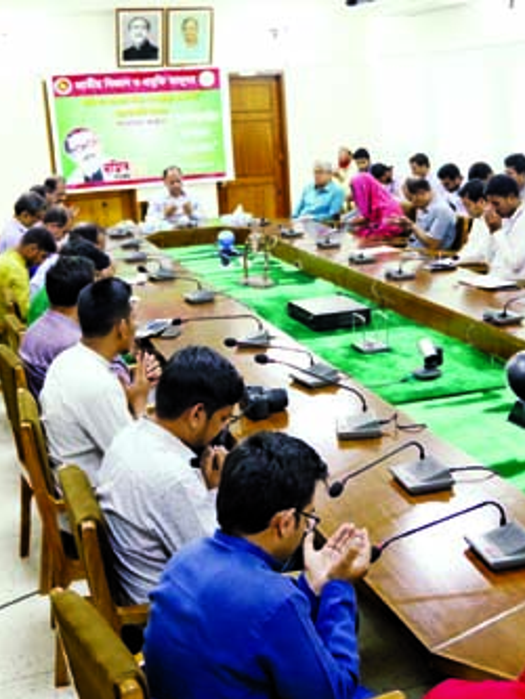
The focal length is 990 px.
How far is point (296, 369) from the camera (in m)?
3.34
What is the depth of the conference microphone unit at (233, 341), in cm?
387.1
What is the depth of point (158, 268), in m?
5.52
